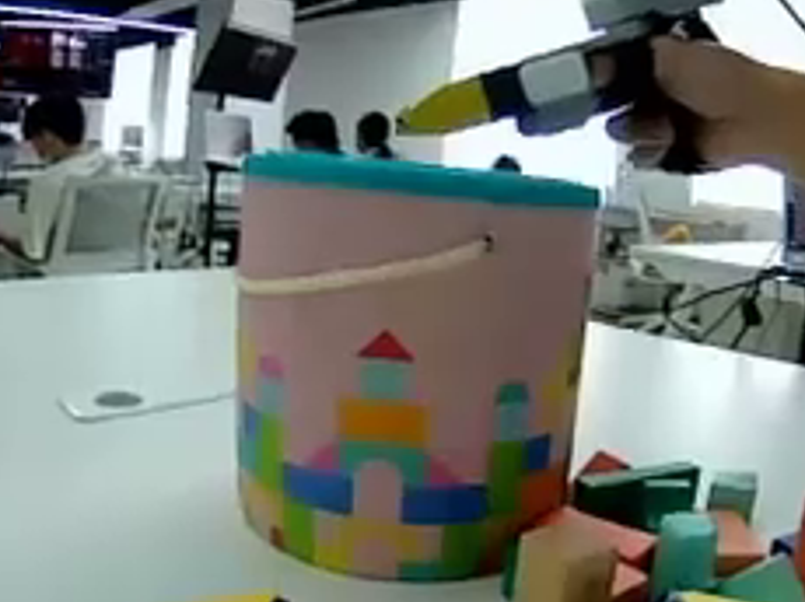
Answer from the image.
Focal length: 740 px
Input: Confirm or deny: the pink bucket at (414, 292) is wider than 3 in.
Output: yes
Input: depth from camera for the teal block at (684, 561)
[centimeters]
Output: The teal block at (684, 561) sits 32.0 cm from the camera.
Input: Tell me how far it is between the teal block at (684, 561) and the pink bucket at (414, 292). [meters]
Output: The teal block at (684, 561) and the pink bucket at (414, 292) sit about 0.180 m from each other.
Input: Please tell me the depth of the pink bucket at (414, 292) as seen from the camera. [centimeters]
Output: The pink bucket at (414, 292) appears at a camera distance of 32.3 cm.
